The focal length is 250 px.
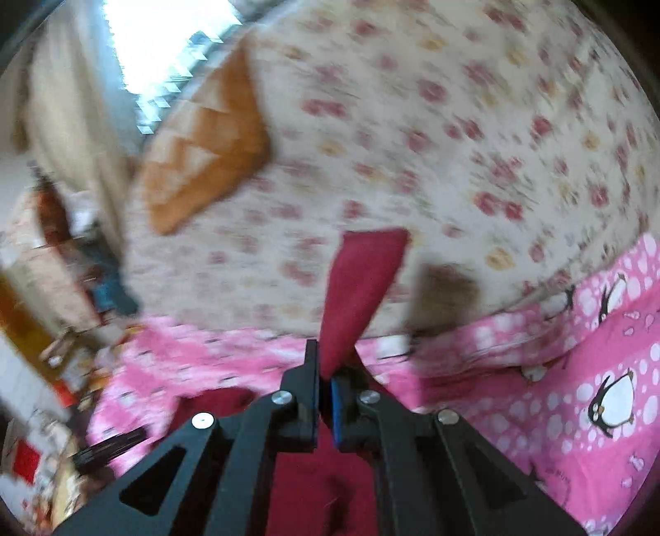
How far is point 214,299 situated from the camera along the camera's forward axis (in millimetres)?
445

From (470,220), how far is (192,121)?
42.1 centimetres

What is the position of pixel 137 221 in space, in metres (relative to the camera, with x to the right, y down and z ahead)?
(-0.497, -0.165, 0.551)

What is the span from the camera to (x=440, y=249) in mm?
225

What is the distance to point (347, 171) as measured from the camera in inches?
10.82

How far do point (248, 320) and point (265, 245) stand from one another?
0.120 metres

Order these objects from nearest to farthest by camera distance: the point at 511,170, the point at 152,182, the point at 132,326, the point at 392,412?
the point at 392,412 → the point at 511,170 → the point at 152,182 → the point at 132,326

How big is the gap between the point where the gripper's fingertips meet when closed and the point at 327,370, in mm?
36

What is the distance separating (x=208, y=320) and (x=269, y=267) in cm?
20.3

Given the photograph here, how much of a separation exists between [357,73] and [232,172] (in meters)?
0.212

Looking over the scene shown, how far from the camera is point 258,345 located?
0.366m

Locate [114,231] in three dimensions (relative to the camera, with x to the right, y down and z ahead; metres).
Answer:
(-0.834, -0.203, 0.767)

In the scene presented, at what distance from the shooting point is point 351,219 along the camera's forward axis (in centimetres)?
28.8

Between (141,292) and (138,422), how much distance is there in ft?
1.452

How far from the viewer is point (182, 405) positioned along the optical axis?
397 millimetres

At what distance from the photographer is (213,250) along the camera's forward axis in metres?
0.419

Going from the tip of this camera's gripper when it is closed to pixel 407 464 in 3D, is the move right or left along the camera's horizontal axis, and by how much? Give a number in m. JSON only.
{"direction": "right", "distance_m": 0.021}

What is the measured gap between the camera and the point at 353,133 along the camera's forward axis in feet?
0.806

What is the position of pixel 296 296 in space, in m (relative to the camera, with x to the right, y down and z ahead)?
(-0.028, 0.020, 0.329)

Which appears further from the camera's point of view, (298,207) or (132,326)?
(132,326)

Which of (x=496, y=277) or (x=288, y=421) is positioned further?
(x=496, y=277)

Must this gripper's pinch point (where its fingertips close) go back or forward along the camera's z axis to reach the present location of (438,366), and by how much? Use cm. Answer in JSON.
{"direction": "forward", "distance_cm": 9.1}

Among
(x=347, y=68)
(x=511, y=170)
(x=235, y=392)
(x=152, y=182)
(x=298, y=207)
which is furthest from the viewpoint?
(x=152, y=182)

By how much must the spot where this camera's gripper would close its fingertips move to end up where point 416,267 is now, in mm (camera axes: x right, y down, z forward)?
(97, -50, 112)

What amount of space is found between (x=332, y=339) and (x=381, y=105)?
24.8 cm

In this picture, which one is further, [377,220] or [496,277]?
[377,220]

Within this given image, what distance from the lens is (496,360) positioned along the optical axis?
0.186 meters
